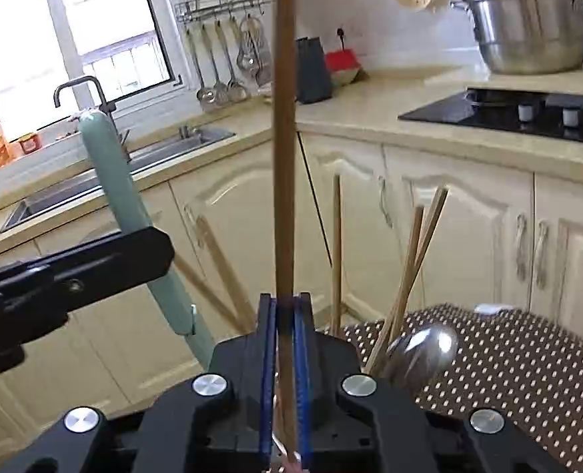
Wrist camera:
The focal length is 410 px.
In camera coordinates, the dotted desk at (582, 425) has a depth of 260 mm.
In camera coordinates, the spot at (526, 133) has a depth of 638 mm.
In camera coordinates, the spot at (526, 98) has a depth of 702 mm.
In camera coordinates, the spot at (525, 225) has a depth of 661 mm.
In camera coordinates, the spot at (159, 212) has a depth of 1152 mm.
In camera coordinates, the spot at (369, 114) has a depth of 1059 mm.
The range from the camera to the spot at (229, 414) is 80 mm.
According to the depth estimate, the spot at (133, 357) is 1219 mm from the camera.
